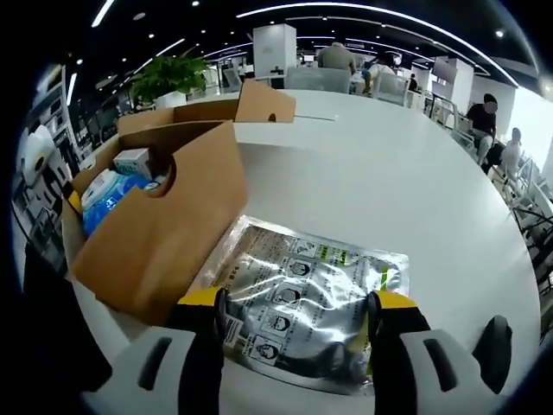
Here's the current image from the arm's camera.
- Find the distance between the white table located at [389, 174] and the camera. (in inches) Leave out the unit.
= 9.1
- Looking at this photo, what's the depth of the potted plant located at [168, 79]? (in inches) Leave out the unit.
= 17.8
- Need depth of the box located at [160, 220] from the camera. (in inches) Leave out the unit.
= 3.2
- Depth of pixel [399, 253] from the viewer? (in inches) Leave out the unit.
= 5.5
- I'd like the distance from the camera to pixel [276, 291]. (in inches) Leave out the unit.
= 4.6
